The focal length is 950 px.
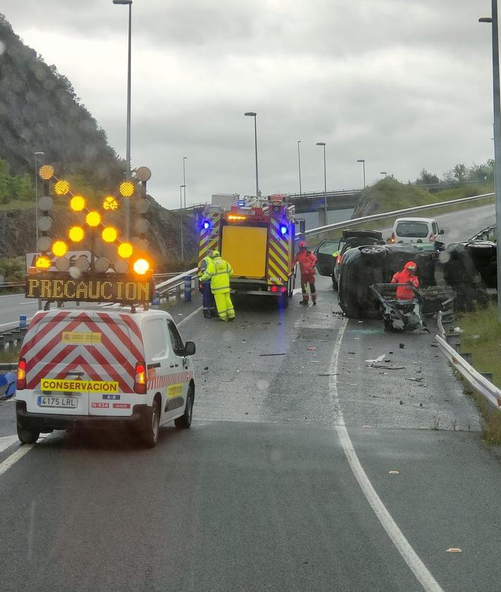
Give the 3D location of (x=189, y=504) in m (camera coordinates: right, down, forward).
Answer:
(-0.55, 1.86, 8.45)

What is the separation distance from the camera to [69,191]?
11.6 metres

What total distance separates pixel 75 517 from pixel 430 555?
2.92 meters

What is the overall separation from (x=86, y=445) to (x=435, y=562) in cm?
560

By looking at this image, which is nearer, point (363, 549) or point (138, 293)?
point (363, 549)

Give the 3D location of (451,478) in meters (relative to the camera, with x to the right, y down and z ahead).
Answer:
(2.12, 1.93, 10.00)

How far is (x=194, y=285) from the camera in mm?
33094

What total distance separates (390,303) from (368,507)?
1640 cm

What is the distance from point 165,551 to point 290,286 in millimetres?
23594

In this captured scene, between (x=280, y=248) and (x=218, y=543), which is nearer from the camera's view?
(x=218, y=543)

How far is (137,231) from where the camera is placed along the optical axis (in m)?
11.9

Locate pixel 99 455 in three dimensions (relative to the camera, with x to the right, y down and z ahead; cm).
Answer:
(-172, 182, 1077)

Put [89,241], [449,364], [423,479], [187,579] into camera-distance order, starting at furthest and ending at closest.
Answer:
[449,364], [89,241], [423,479], [187,579]

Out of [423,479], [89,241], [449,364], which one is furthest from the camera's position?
[449,364]

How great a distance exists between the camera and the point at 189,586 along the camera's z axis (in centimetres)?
612

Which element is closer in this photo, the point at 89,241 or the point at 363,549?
the point at 363,549

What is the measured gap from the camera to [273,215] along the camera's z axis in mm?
27719

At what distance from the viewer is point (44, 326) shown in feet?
36.0

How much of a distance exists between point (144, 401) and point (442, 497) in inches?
144

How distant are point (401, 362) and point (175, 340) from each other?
8.50m

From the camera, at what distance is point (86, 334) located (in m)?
10.9

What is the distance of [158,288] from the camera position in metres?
29.2

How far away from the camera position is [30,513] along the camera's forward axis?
7.96 m
